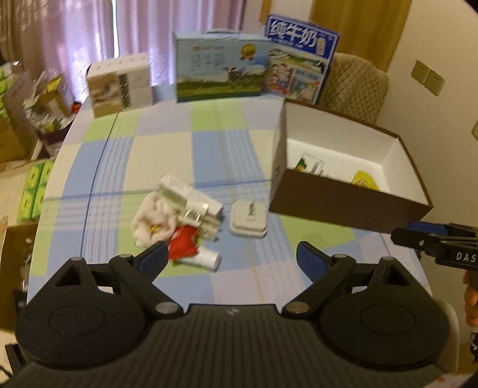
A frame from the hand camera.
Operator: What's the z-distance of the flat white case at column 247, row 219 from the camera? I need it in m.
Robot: That's 0.363 metres.
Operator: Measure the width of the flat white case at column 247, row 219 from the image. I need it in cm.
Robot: Somewhere near 6.3 centimetres.
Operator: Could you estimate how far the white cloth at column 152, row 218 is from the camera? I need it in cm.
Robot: I'd estimate 30.7 centimetres.
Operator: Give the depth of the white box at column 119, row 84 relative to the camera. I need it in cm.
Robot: Maybe 48.8 centimetres.
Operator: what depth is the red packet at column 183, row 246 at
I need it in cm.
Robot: Maybe 30.9 centimetres.
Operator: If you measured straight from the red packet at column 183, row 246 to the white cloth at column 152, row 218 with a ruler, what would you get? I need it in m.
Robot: I'd say 0.061 metres.
